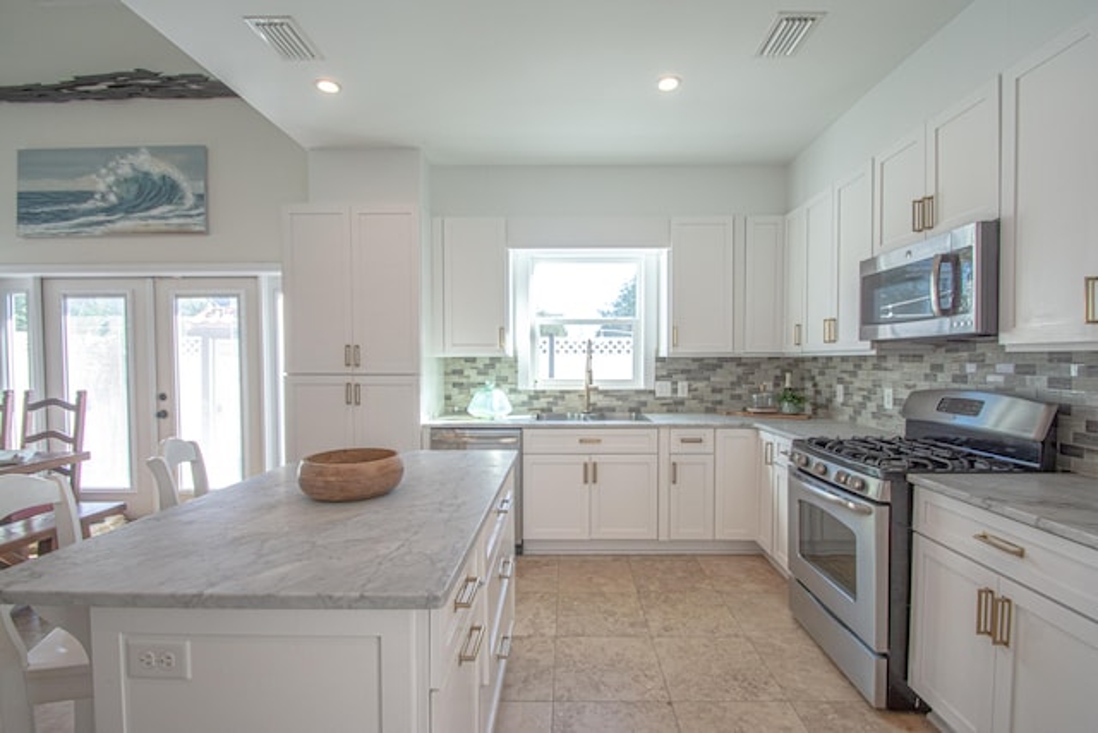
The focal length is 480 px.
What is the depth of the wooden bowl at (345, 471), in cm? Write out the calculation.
Opposite edges: (298, 477), (404, 473)
Actual span ≈ 31.5 cm
Span in pixels = sqrt((404 - 298)^2 + (477 - 473)^2) = 106 px
Distance = focal length * actual span / span in pixels = 480 * 31.5 / 106 = 142.6 cm
